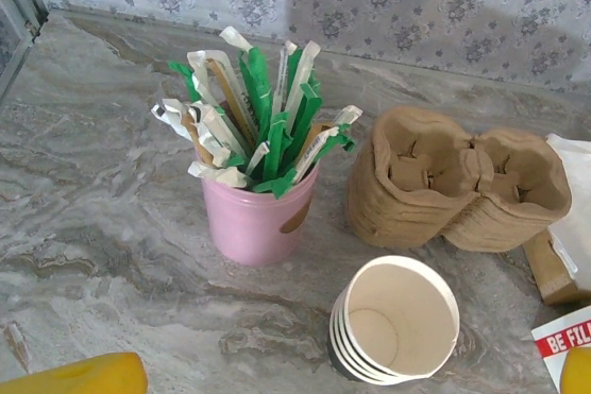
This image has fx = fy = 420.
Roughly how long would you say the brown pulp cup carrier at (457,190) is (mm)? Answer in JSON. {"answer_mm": 224}
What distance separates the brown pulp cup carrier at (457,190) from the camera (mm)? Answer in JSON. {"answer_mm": 403}
